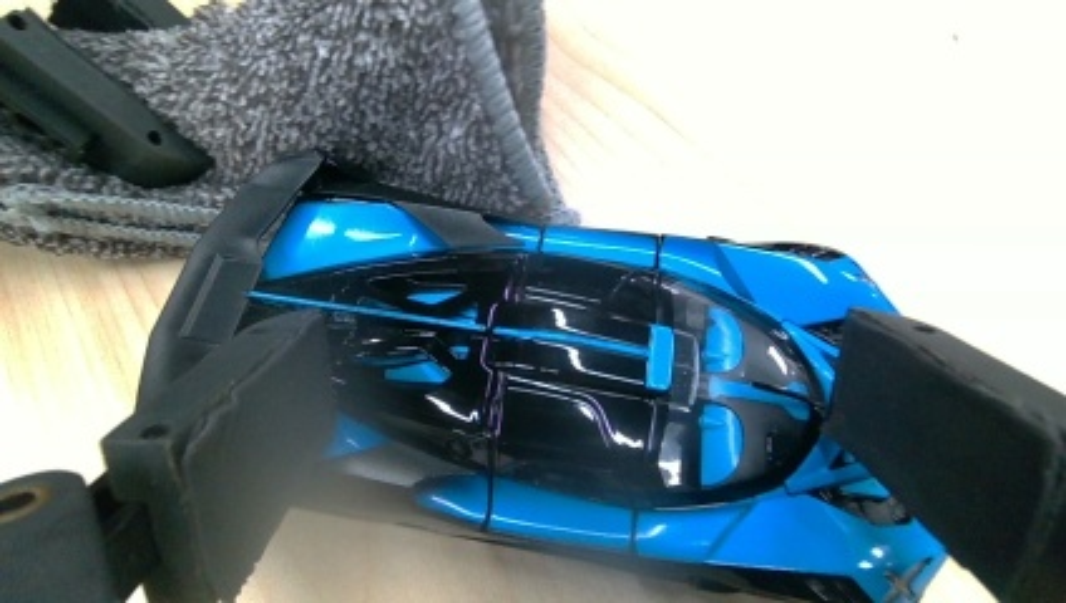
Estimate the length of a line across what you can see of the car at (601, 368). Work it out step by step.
Actual size: about 6.1 cm
Edge pixels: (575, 551), (621, 232)
Apparent size = sqrt((621 - 575)^2 + (551 - 232)^2) = 322 px
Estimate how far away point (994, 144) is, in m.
0.15
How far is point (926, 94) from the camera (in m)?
0.16
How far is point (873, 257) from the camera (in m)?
0.14
